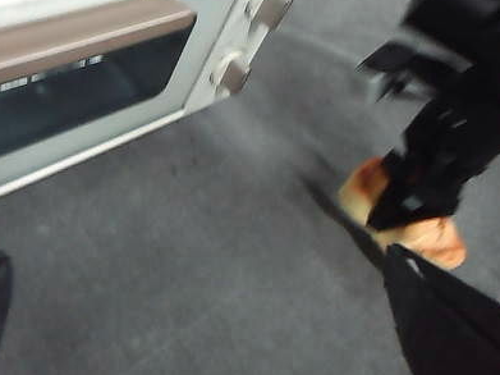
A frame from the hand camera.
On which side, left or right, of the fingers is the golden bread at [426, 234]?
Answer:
right
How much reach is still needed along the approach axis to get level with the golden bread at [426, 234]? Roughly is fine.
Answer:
approx. 0.29m
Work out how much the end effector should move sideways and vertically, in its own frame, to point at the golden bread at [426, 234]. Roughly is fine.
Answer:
right by 0.18m, down by 0.17m
